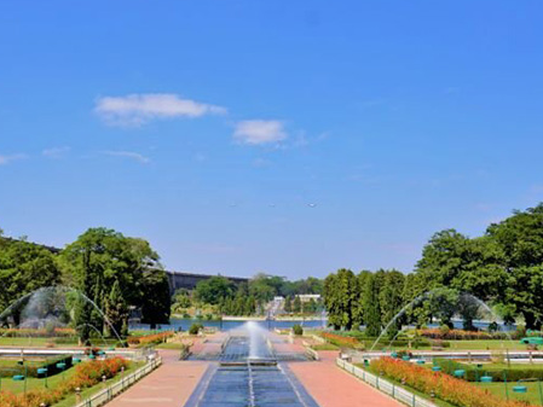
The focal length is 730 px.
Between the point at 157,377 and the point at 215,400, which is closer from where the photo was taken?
the point at 215,400

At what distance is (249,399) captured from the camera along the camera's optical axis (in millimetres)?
35056

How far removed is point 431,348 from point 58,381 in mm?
36132

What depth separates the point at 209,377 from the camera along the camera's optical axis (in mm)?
44686

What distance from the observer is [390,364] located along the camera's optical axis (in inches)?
1711

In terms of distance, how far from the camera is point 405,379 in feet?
130

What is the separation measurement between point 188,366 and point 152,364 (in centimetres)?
318

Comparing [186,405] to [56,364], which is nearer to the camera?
[186,405]

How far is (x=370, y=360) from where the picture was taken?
52244 millimetres

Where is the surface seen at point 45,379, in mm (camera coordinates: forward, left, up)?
(40987, 12849, -10014)

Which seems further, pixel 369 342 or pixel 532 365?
pixel 369 342

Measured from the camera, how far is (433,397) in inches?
1355

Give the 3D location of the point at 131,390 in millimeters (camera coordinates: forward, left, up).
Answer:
(37939, 7334, -9756)

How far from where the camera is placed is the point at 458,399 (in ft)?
104

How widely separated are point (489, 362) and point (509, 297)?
30.8 meters

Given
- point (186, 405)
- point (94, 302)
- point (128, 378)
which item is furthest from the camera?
point (94, 302)

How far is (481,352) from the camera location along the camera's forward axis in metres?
61.3

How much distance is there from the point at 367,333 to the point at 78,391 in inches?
1794

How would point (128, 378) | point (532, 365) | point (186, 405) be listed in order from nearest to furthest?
point (186, 405), point (128, 378), point (532, 365)

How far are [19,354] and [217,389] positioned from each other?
2469 cm

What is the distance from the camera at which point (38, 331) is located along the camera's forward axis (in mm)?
78904

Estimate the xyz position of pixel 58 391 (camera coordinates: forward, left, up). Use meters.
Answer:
(33.07, 9.74, -8.62)

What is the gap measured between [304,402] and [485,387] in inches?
473
